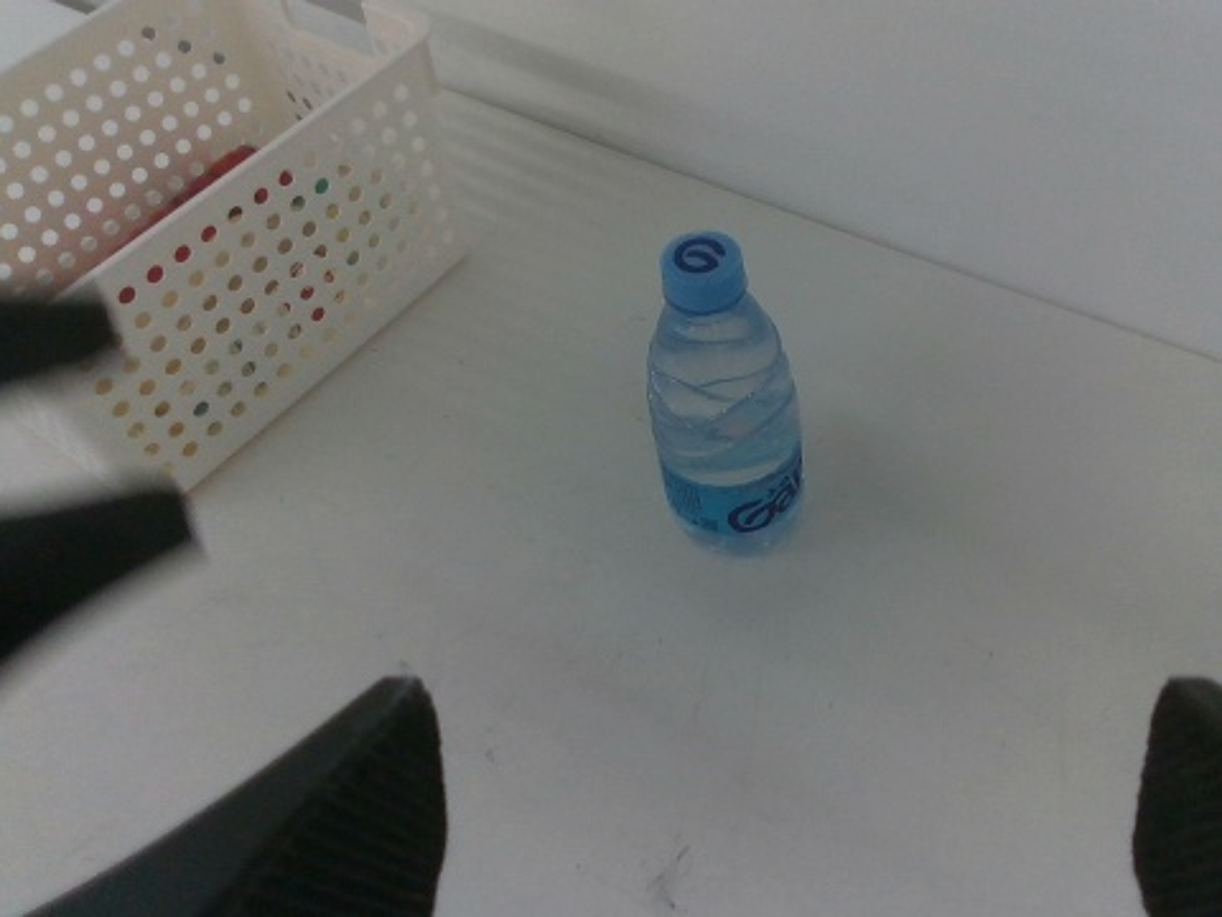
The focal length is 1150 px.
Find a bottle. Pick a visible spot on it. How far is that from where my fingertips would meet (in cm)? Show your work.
Where the fingertips would meet: at (792, 763), depth ≈ 11.9 cm
Bottle: at (724, 424), depth ≈ 47.3 cm
Forward = object depth − fingertip depth = 47.3 − 11.9 = 35.4 cm
Right of the fingertips ≈ -0.8 cm
Down from the fingertips ≈ -4.5 cm
Distance = √(forward² + right² + down²) = √(35.4² + (-0.8)² + (-4.5)²) = 35.7 cm
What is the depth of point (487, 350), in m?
0.635
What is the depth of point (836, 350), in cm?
62.2
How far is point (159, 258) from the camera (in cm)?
50.0
